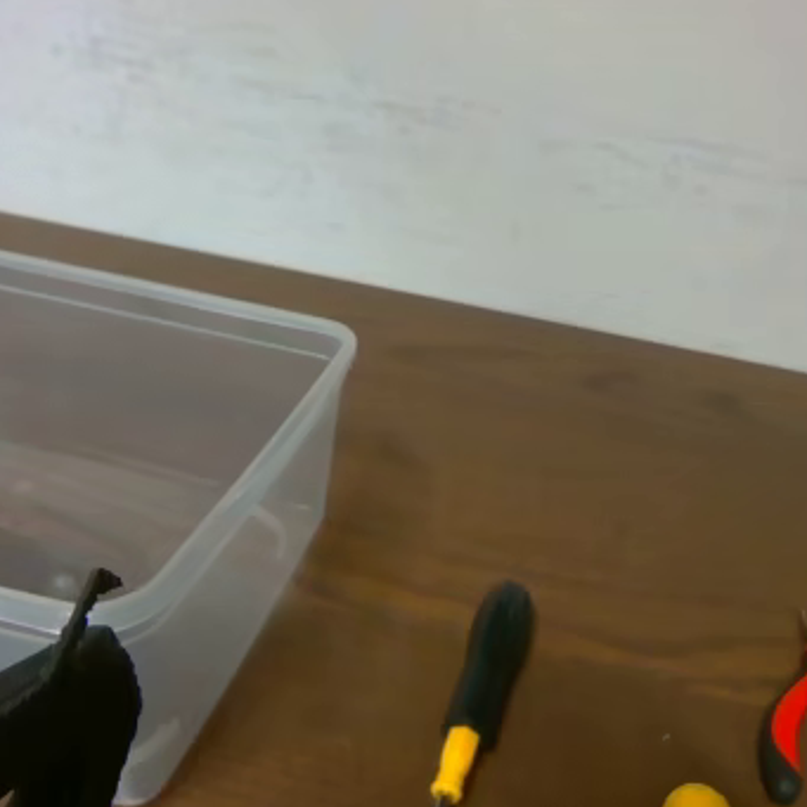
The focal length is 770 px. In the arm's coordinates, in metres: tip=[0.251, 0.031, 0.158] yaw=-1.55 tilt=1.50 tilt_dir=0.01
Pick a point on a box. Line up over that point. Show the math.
Box: at (31, 422)
Going straight down, the gripper lands: below the image
Error right in the image ≈ -0.221 m
Error up in the image ≈ 0.268 m
Image right, in the arm's axes = (cos(yaw), sin(yaw)) = (cos(-1.55), sin(-1.55)) = (0.021, -1.000)
Image up, in the arm's axes = (-sin(yaw), cos(yaw)) = (1.000, 0.021)
Move = error right × image right + error up × image up = -0.221 × (0.021, -1.000) + 0.268 × (1.000, 0.021) = (0.263, 0.227) m
New position = tip + move = (0.251, 0.031) + (0.263, 0.227) = (0.514, 0.258) m
Distance to move = √(0.263² + 0.227²) = 0.347 m
Lined up already (within 0.02 m)? 0.347 ≥ 0.02, so no
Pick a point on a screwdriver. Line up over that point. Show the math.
Screwdriver: at (505, 616)
Going straight down, the gripper lands: below the image
Error right in the image ≈ 0.021 m
Error up in the image ≈ 0.177 m
Image right, in the arm's axes = (cos(yaw), sin(yaw)) = (cos(-1.55), sin(-1.55)) = (0.021, -1.000)
Image up, in the arm's axes = (-sin(yaw), cos(yaw)) = (1.000, 0.021)
Move = error right × image right + error up × image up = 0.021 × (0.021, -1.000) + 0.177 × (1.000, 0.021) = (0.177, -0.017) m
New position = tip + move = (0.251, 0.031) + (0.177, -0.017) = (0.428, 0.014) m
Distance to move = √(0.177² + (-0.017)²) = 0.178 m
Lined up already (within 0.02 m)? 0.178 ≥ 0.02, so no
